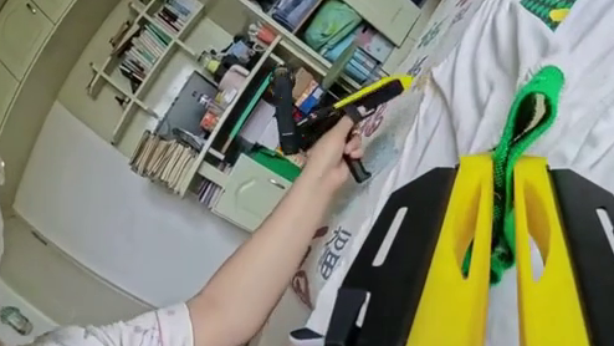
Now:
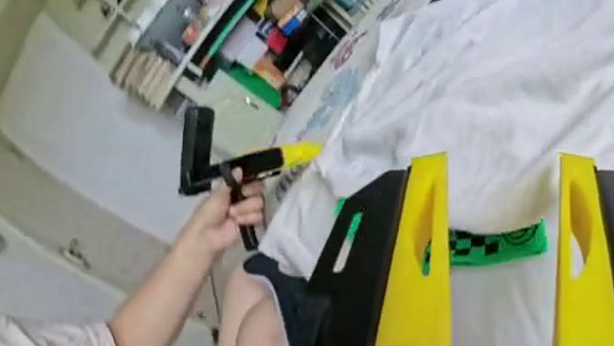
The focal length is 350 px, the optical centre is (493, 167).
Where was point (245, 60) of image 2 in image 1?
[266, 141]
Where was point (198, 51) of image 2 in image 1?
[218, 136]
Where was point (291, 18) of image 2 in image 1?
[307, 96]
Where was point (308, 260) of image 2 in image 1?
hidden
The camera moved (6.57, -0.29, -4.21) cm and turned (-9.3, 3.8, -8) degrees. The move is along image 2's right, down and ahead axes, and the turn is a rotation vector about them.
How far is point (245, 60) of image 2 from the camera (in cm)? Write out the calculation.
Match in image 1: (266, 141)
Lens distortion: too large to triangulate
Depth ≈ 257.1 cm
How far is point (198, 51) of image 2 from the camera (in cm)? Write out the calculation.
Match in image 1: (218, 136)
Lens distortion: too large to triangulate
Depth ≈ 212.0 cm
